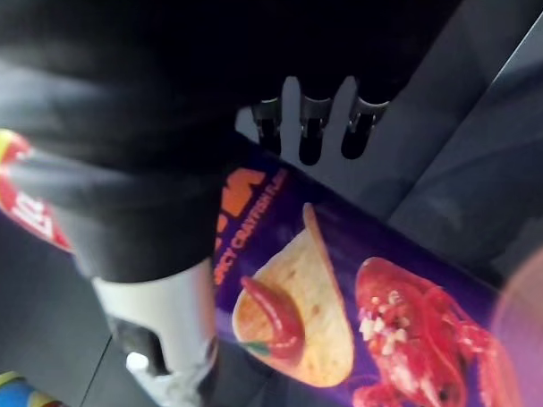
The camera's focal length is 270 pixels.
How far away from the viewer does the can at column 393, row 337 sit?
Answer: ~4 inches
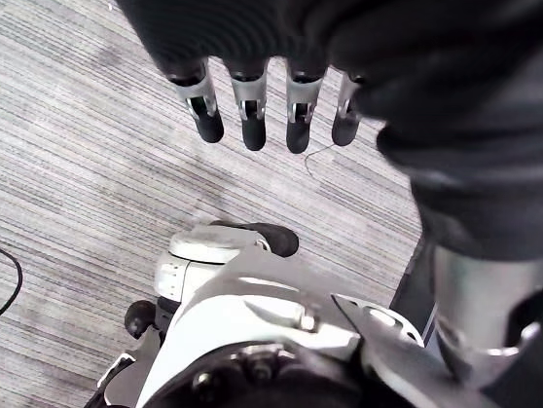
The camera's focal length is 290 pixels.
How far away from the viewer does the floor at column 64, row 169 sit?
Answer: ~22 inches
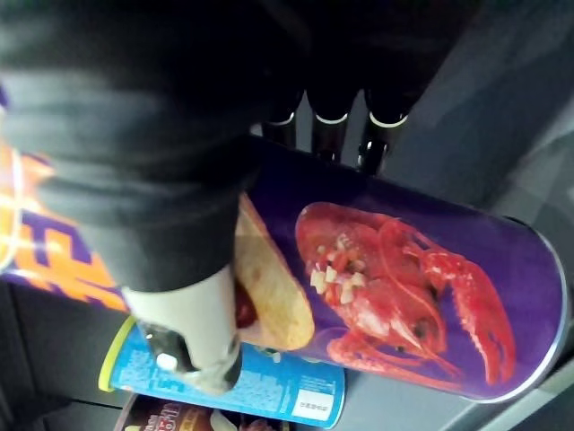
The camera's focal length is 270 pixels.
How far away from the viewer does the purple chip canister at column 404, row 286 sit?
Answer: ~4 inches
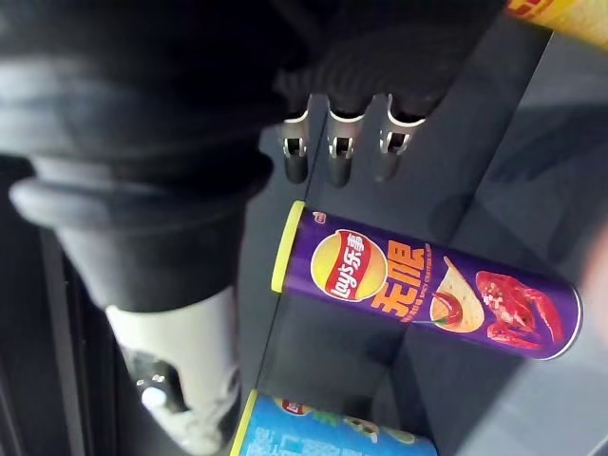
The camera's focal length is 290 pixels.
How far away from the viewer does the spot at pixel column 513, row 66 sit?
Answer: ~13 inches
